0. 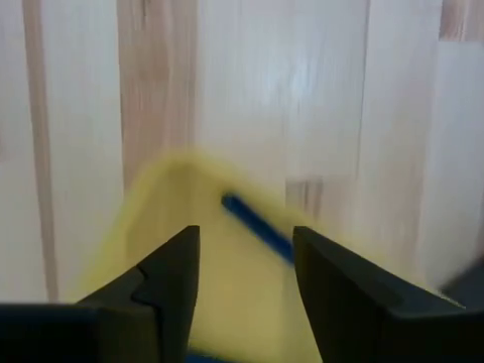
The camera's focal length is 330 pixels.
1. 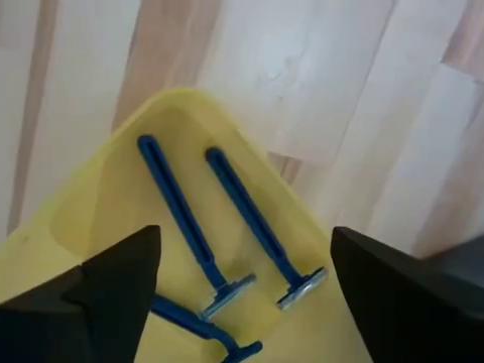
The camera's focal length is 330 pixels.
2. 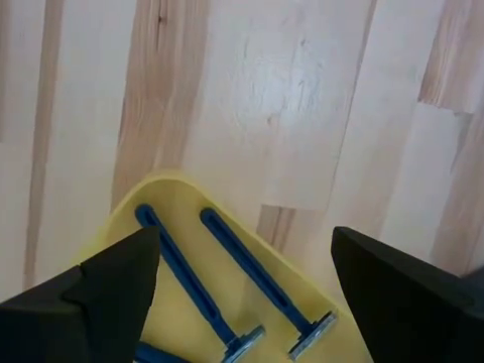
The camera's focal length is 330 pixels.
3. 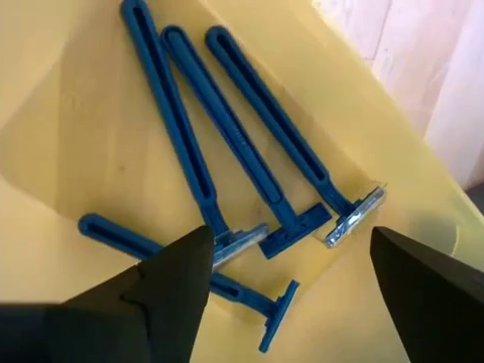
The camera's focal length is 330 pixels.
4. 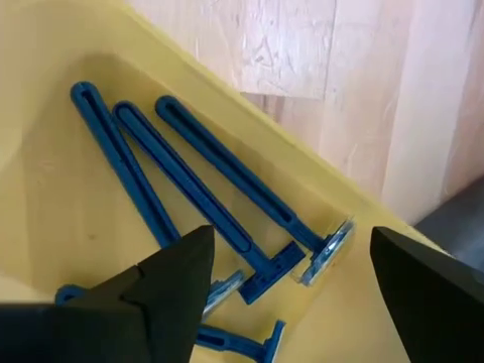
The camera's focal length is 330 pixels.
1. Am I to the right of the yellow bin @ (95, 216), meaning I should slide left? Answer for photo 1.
yes
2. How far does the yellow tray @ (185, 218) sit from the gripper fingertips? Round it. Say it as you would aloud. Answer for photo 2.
nine centimetres
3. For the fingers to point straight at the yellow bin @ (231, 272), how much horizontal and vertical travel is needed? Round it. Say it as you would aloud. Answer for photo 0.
left by zero centimetres, down by six centimetres
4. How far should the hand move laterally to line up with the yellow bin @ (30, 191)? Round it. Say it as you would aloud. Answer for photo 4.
left by eleven centimetres
